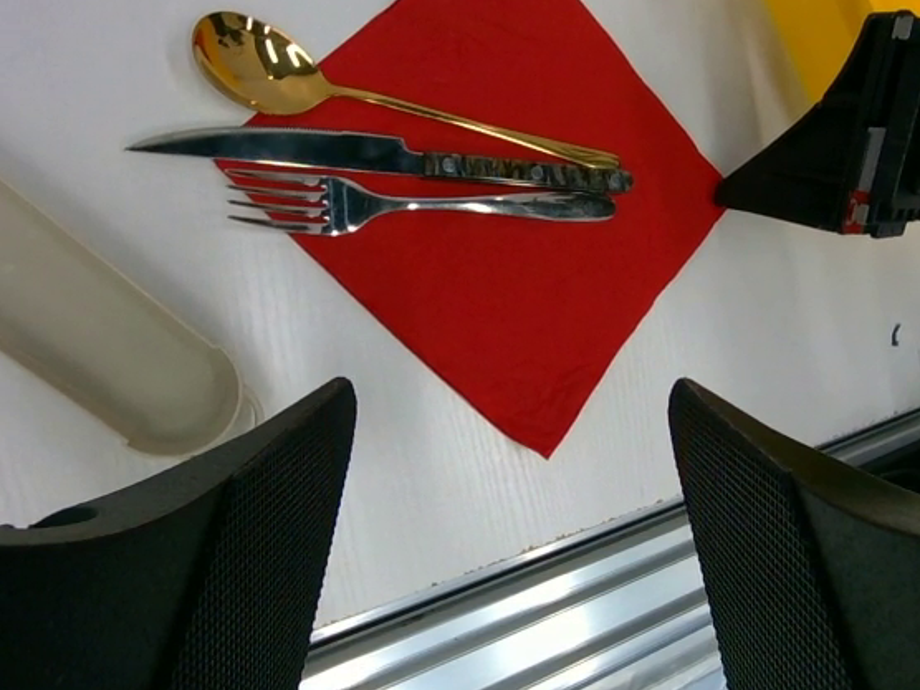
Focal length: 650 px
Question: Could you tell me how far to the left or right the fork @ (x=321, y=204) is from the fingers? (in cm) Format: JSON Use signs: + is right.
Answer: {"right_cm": -8.4}

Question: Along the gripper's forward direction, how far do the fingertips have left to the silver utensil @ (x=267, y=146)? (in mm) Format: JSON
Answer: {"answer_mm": 151}

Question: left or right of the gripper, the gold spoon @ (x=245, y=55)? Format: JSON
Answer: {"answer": "left"}

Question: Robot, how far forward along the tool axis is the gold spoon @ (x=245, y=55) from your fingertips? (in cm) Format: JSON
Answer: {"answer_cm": 16.4}

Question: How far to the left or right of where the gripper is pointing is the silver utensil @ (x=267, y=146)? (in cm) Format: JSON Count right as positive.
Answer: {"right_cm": -10.4}

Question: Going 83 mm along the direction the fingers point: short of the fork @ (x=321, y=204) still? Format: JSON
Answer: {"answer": true}

